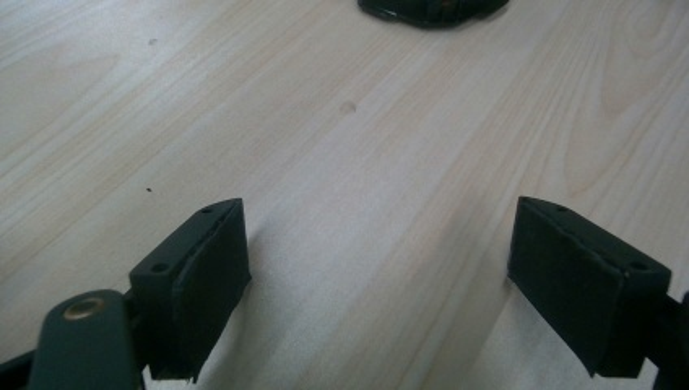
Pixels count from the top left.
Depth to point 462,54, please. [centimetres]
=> I'd say 14.5 centimetres.
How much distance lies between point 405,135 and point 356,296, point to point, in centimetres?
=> Close to 5.9 centimetres.
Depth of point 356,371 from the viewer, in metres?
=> Approximately 0.093 metres.
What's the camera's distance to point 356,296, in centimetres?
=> The depth is 10.1 centimetres.
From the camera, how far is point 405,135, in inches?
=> Close to 5.0 inches.
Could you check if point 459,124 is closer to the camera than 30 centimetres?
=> yep
